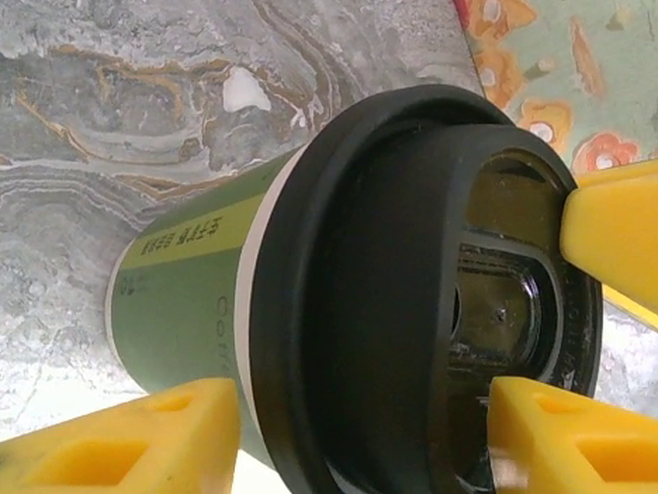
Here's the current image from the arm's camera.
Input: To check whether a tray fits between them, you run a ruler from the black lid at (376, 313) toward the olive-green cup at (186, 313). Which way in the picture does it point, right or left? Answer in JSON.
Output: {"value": "left"}
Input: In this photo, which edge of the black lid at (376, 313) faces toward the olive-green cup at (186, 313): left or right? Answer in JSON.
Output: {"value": "left"}
